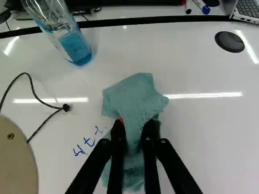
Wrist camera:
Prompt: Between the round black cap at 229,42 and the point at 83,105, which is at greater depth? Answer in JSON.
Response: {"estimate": "round black cap at 229,42"}

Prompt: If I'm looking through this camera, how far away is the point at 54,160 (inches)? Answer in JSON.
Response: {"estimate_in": 7.3}

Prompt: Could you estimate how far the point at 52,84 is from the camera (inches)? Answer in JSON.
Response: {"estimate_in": 9.6}

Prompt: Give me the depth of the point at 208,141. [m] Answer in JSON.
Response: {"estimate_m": 0.193}

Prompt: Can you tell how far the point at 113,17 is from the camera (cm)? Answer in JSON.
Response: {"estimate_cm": 32.7}

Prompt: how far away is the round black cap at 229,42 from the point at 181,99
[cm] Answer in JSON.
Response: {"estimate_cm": 25.6}

